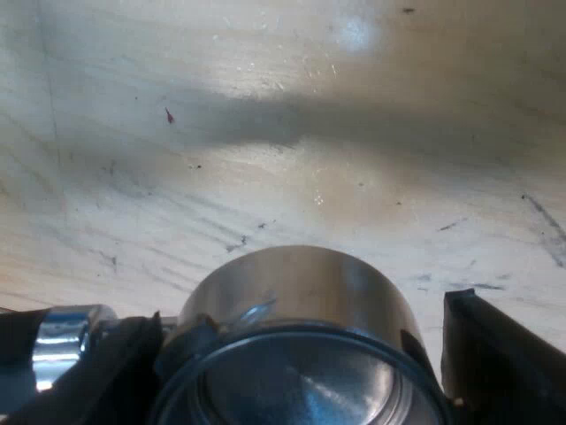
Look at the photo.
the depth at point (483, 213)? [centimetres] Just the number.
21.4
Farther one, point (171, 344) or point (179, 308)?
point (179, 308)
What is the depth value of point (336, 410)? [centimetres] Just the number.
11.8
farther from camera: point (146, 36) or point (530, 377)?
point (146, 36)
